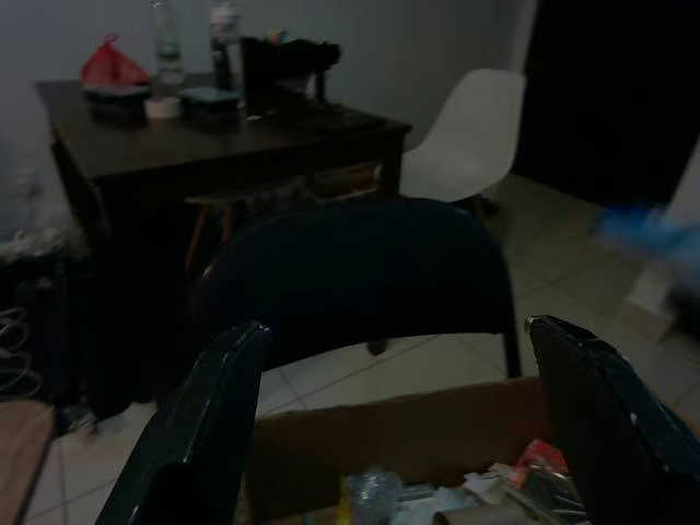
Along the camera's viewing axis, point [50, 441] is 11.1 in out.
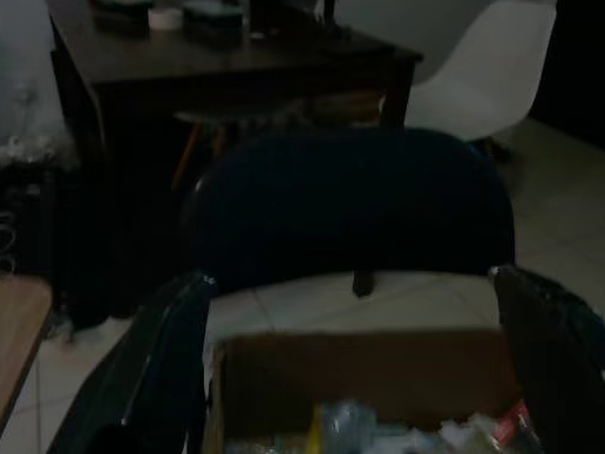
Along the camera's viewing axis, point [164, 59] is 35.3 in out.
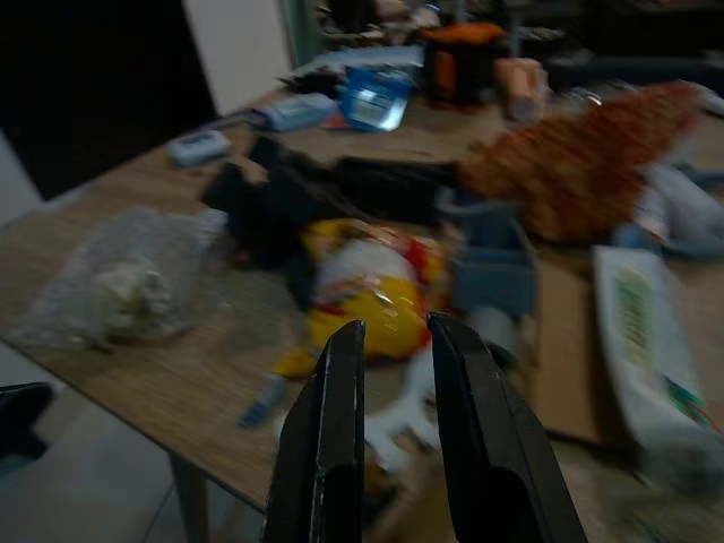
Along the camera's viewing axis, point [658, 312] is 8.7 in out.
